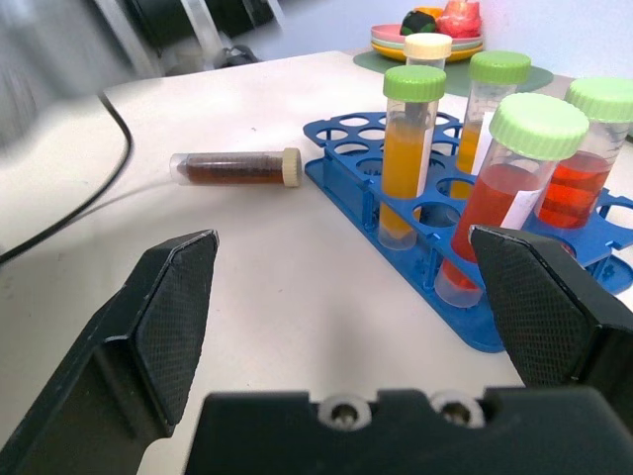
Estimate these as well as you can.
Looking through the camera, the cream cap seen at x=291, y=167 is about 34 centimetres away.
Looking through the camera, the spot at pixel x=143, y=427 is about 7 centimetres away.
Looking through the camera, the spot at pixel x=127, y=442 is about 6 centimetres away.
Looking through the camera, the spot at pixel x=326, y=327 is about 22 centimetres away.
